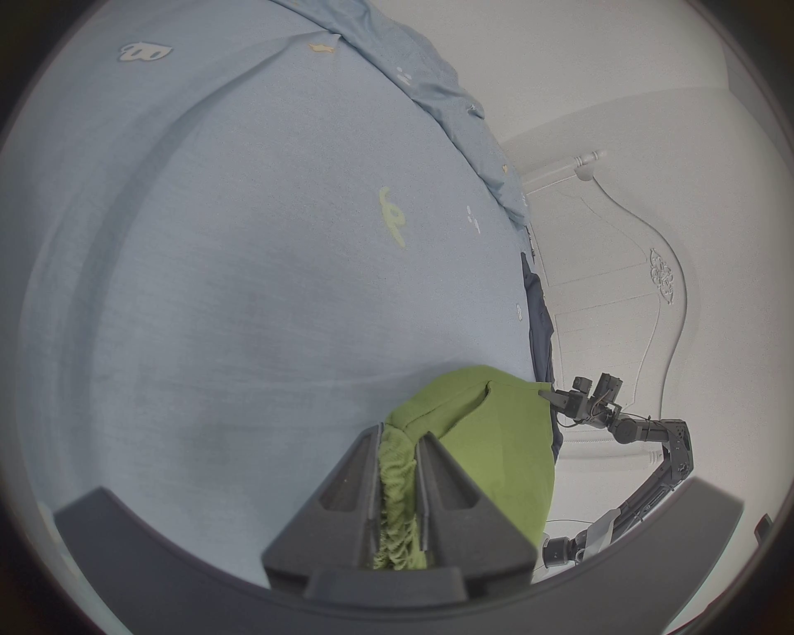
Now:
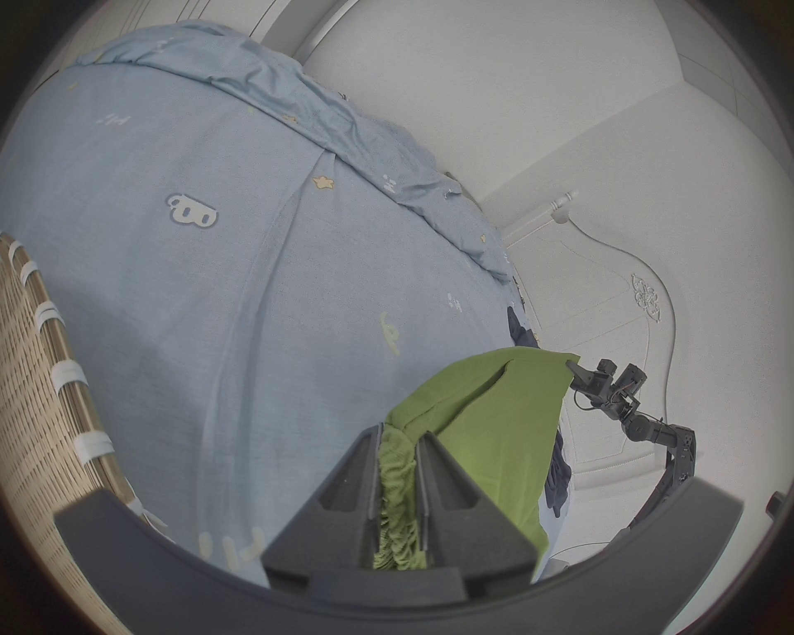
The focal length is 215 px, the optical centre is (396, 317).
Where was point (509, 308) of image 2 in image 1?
[522, 253]
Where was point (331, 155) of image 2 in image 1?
[335, 35]
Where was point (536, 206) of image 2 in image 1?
[559, 158]
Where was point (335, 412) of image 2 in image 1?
[278, 308]
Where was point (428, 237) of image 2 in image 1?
[445, 144]
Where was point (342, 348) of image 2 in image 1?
[309, 207]
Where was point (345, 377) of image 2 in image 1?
[308, 251]
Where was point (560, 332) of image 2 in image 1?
[567, 292]
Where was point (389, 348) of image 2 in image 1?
[389, 233]
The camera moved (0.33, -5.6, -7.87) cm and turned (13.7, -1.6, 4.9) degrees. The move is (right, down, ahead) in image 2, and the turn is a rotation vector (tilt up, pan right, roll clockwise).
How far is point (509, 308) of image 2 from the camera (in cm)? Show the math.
Same point in image 1: (522, 253)
Lens distortion: too large to triangulate
Depth: about 72.2 cm
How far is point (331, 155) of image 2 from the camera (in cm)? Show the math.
Same point in image 1: (335, 35)
Lens distortion: too large to triangulate
Depth: about 32.2 cm
